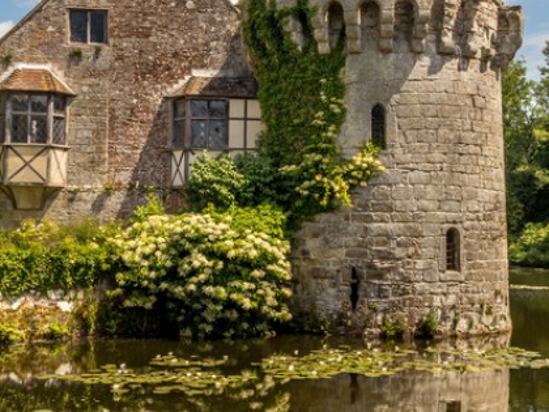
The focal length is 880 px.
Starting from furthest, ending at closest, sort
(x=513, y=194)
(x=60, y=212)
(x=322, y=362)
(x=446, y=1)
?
(x=513, y=194), (x=60, y=212), (x=446, y=1), (x=322, y=362)

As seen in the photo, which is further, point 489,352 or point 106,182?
point 106,182

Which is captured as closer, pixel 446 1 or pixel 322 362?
pixel 322 362

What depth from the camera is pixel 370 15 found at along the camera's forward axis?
16769 mm

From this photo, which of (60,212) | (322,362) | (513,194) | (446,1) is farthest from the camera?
(513,194)

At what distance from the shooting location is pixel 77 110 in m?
20.6

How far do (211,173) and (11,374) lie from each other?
6085 millimetres

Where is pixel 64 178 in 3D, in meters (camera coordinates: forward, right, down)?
(20.41, -4.91, -0.65)

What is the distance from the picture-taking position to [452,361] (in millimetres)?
14339

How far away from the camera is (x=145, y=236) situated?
16546mm

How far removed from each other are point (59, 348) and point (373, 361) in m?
5.57

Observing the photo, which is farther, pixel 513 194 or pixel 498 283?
pixel 513 194

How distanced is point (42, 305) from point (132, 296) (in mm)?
1668

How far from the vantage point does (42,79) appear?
20026mm

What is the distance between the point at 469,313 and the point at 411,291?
4.39ft

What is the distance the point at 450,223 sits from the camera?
16847 millimetres

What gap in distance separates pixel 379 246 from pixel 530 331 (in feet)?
13.5

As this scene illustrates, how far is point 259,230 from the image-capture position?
54.4ft

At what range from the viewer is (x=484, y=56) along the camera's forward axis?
17.6m

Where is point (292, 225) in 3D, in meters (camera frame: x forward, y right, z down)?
(17.29, 0.35, 0.38)

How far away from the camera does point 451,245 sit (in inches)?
670

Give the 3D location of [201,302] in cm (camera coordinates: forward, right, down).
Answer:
(1622, -134, 178)

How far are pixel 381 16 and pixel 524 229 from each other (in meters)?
30.4
